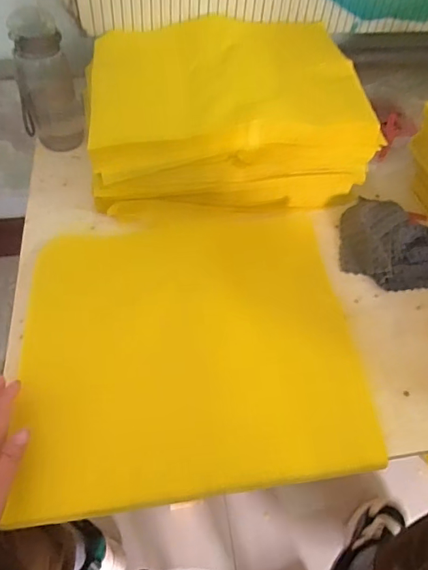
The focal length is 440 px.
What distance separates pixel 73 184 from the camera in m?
0.67

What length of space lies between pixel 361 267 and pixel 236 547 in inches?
20.45

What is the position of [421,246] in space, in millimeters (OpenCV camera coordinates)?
(277, -51, 586)

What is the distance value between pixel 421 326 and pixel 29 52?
63.0 centimetres

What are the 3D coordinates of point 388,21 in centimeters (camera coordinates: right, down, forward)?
(29.4, -44.4, 73.9)

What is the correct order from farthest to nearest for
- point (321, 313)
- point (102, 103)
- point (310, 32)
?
point (310, 32)
point (102, 103)
point (321, 313)

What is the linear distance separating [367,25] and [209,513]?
34.46 inches

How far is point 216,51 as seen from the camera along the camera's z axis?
24.74 inches

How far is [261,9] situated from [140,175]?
0.36m

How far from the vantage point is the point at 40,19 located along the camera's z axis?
59.1 centimetres

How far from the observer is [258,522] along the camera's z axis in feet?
2.49

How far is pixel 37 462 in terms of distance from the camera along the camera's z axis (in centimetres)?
39.5

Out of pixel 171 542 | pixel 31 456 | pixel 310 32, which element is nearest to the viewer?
pixel 31 456

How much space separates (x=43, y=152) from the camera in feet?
2.31

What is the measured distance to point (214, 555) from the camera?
735mm

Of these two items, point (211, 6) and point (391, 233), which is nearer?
point (391, 233)

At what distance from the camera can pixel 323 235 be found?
620 mm

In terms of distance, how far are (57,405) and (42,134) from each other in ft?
1.51

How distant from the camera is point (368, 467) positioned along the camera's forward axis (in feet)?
1.35

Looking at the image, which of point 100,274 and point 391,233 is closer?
point 100,274

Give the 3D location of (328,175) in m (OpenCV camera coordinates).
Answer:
(0.156, -0.149, 0.599)

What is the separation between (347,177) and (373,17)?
12.97 inches

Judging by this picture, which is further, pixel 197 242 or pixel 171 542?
pixel 171 542
